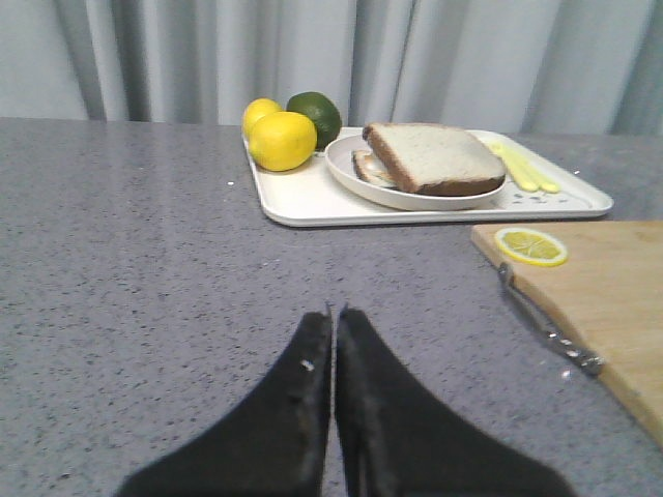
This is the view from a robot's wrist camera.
As seen in the photo, which lies farther from the camera: the knife at <548, 327> or the lime at <316, 112>?
The lime
Taking depth into account, what's the distance between the lime at <316, 112> and the knife at <548, 327>?
14.4 inches
depth of pixel <546, 212>
20.2 inches
Let me know whether pixel <222, 233> is farther from the camera than 30 inches. Yes or no?
No
distance camera pixel <12, 307>
12.9 inches
